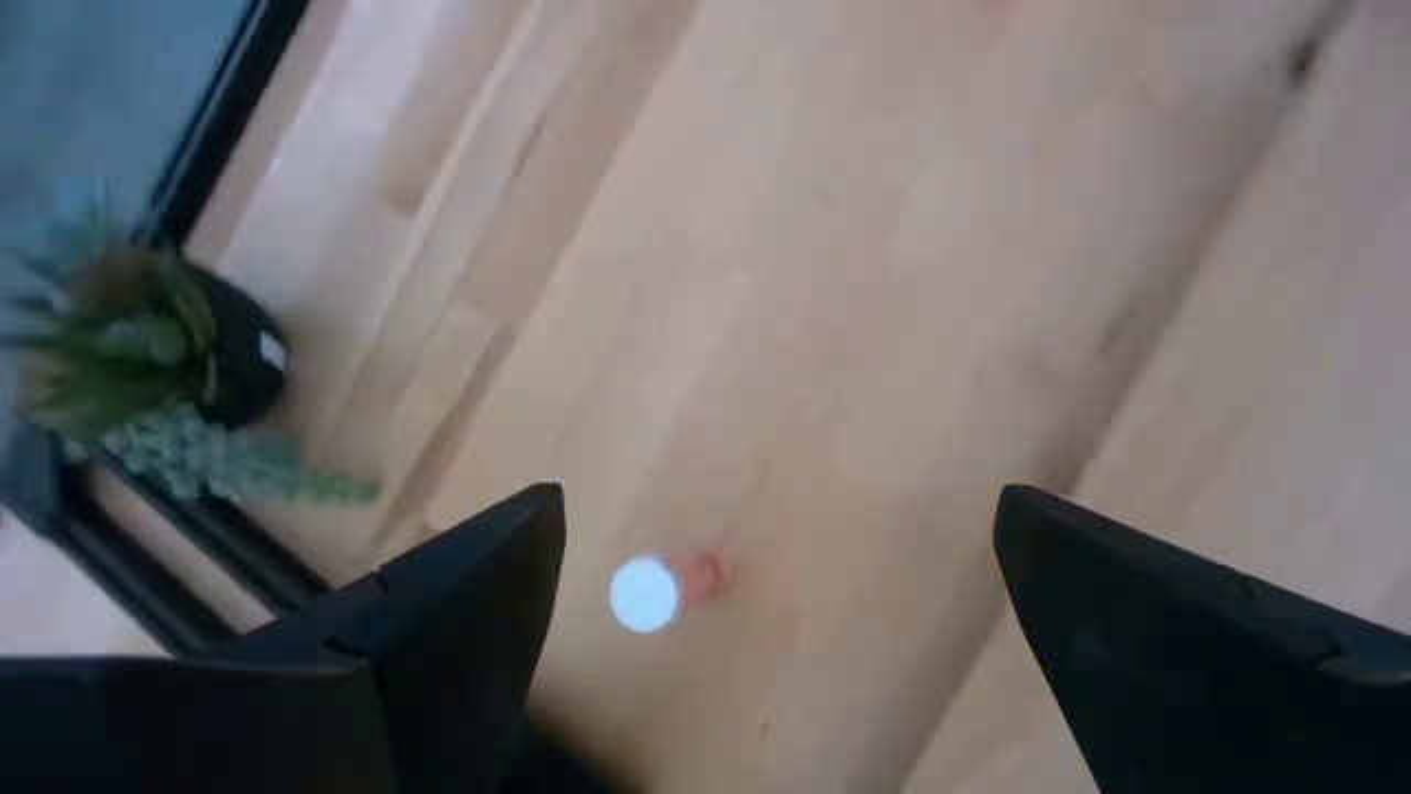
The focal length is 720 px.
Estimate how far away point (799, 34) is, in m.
0.336
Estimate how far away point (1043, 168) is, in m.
0.298
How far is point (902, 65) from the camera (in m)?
0.320
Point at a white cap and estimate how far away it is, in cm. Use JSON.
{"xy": [644, 594], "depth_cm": 26.2}
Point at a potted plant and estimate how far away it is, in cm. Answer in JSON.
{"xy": [148, 345], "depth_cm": 31.0}
